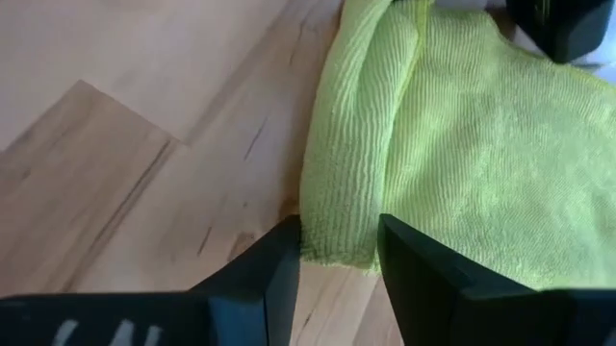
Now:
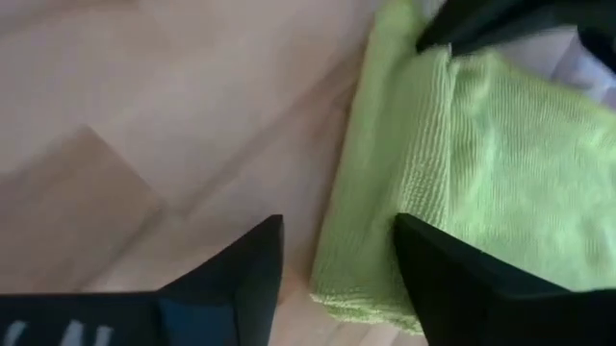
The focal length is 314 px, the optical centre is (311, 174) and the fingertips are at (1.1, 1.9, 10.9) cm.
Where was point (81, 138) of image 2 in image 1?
[77, 93]
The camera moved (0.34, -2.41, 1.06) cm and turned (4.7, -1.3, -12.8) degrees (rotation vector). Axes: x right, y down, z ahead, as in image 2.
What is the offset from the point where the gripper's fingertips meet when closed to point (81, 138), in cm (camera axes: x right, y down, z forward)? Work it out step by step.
Match in image 1: (77, 93)
Lens distortion: small
Corrected for the turn = (77, 93) rotated by (-4.7, 1.3, 12.8) degrees = (113, 74)
Parallax in y = 74 - 138 = -64 px
Pixels from centre = 74 - 174 = -100 px
Depth = (focal length · move down - pixels from centre · move ahead) / parallax = (314 · (-2.41) - (-100) · 1.06) / (-64) = (-756.74 - (-106)) / (-64) = -650.74 / (-64) = 10.2 cm
Right of the camera = (x - centre x) · depth / focal length = (81 - 311) · 10.2 / 314 = -7.5 cm
Down from the camera = (y - centre y) · depth / focal length = (138 - 174) · 10.2 / 314 = -1.2 cm
Offset = (right, down, depth) - fingertips = (-7.5, -1.2, 10.2) - (1.1, 1.9, 10.9) = (-8.6, -3.1, -0.7) cm
Between the fingers? no
